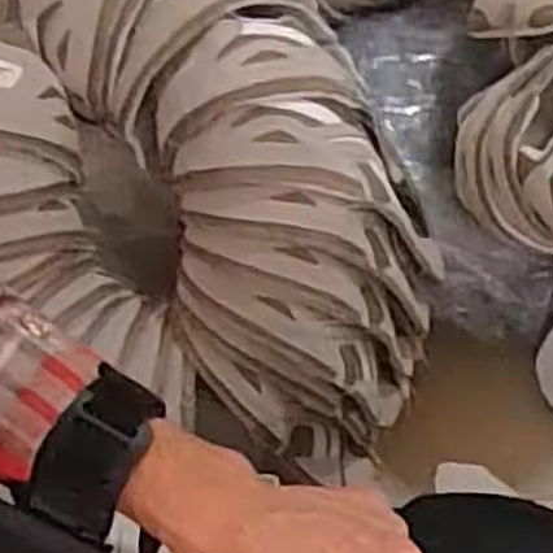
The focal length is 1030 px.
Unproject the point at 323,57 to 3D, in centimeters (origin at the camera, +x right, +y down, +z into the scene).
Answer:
(3.4, -15.2, 73.6)

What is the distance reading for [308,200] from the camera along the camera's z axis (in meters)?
0.698

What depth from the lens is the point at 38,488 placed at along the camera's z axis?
0.405 m

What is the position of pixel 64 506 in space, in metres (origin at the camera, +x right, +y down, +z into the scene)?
(-0.083, 0.091, 0.405)

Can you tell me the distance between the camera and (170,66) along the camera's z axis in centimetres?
72.8

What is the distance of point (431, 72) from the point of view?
0.903m

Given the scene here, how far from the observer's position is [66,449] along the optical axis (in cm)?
39.6

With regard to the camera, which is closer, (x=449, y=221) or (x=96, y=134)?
(x=449, y=221)

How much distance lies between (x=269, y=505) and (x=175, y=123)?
39.0cm

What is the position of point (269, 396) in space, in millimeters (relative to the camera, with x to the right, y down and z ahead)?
(-5, 87, 740)

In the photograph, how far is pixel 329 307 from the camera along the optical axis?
2.357 feet

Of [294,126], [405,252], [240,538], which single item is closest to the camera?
[240,538]

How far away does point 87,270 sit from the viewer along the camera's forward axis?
77.5 cm

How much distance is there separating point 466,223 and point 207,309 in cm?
26.2

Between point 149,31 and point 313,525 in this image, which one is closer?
point 313,525

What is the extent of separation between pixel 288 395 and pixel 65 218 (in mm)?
204

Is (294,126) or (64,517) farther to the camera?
(294,126)

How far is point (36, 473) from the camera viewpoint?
1.319 ft

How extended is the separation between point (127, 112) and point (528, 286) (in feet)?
1.237

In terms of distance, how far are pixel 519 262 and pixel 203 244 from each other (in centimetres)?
30.5

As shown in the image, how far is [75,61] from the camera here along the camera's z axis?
0.749 metres

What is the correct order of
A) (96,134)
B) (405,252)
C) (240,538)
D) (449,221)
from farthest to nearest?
(96,134)
(449,221)
(405,252)
(240,538)

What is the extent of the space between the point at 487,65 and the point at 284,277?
0.311 meters
